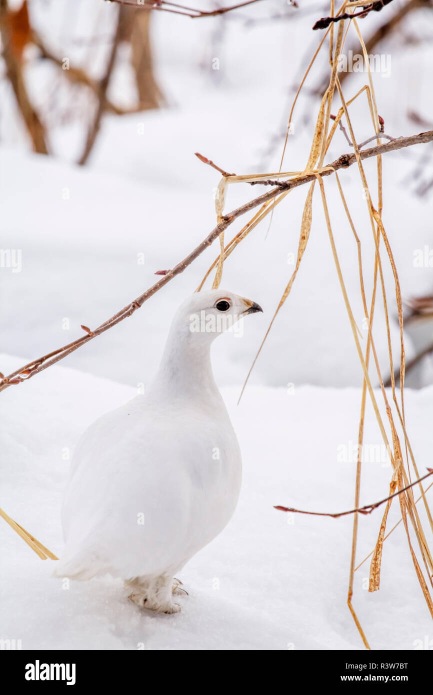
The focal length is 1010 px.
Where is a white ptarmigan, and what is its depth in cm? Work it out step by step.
Position in the image: (158, 468)
Endpoints: (116, 576), (224, 292)
Size in the image = sqrt((224 - 116)^2 + (576 - 292)^2) = 304 px
Physical size: about 28.0 cm
Depth = focal length * physical size / size in the image = 1010 * 28.0 / 304 = 93.0 cm
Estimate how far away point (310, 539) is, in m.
1.226
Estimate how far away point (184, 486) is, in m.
0.914
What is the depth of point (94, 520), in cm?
89.5
